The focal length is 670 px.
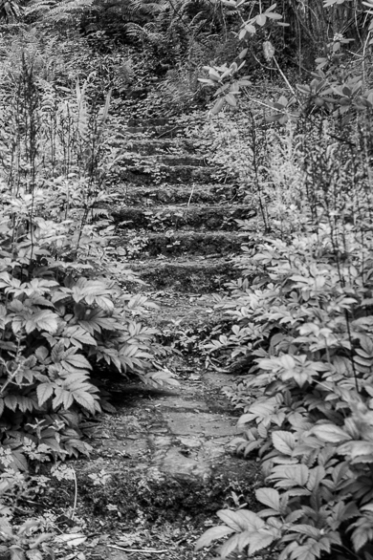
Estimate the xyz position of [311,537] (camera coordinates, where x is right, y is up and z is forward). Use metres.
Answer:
(0.36, -0.74, 2.10)

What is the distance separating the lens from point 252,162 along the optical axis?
4768 mm

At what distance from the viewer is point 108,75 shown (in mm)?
8463

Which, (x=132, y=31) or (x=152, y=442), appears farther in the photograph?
(x=132, y=31)

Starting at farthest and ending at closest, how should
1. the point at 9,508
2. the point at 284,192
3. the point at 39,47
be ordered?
1. the point at 39,47
2. the point at 284,192
3. the point at 9,508

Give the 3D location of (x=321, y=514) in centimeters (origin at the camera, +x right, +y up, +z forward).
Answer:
(40, -68, 211)

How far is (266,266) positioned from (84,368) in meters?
1.19

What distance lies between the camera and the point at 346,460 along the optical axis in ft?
7.13

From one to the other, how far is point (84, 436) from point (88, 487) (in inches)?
11.2

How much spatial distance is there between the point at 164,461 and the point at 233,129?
13.4 ft

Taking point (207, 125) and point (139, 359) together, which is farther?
point (207, 125)

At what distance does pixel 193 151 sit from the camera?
6.52m

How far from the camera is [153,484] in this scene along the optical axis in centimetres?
286

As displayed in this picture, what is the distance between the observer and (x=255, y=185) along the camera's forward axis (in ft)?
14.4

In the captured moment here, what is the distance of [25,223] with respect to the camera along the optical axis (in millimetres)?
3425

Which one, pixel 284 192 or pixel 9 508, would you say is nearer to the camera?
pixel 9 508

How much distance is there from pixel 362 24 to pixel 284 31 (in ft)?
8.09

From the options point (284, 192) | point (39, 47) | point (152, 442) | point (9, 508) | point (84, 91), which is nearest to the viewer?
point (9, 508)

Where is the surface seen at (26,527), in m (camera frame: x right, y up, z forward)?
(-0.58, -0.88, 2.55)

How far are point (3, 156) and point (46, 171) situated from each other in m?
0.34

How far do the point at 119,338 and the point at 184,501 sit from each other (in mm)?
901

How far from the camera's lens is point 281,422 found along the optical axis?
8.49 feet

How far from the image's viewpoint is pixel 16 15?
21.8 ft
